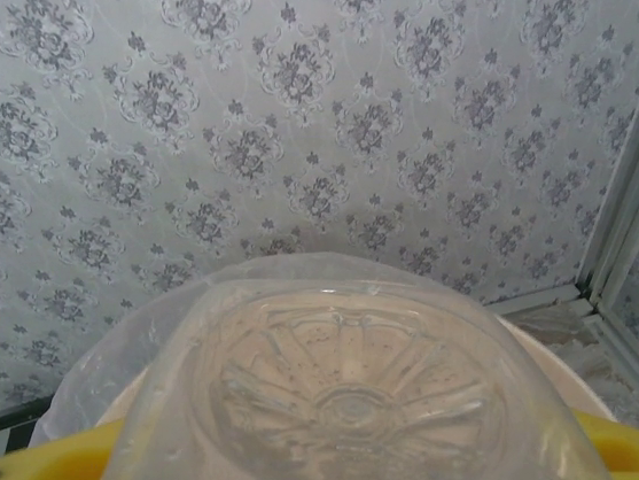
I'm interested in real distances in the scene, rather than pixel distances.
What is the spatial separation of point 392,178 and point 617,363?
36.5cm

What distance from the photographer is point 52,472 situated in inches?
2.52

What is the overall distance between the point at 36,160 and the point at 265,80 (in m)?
0.204

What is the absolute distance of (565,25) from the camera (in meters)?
0.392

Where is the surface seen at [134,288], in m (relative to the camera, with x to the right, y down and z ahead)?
(-0.200, 0.053, 0.493)

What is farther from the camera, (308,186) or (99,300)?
(99,300)

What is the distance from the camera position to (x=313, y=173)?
444mm

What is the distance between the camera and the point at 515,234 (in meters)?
0.554

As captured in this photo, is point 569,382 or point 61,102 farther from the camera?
point 61,102

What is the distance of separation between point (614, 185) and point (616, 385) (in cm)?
23.7

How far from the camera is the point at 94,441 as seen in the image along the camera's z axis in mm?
72

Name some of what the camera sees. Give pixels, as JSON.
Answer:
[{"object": "clear bottle", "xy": [348, 392]}]

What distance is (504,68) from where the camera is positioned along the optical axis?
0.408 meters

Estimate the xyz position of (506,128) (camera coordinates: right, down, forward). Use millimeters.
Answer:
(191, -114, 450)

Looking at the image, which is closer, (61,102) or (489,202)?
(61,102)

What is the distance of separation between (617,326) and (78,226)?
654mm

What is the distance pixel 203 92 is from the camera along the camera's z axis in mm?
374

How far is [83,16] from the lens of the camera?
0.325 m
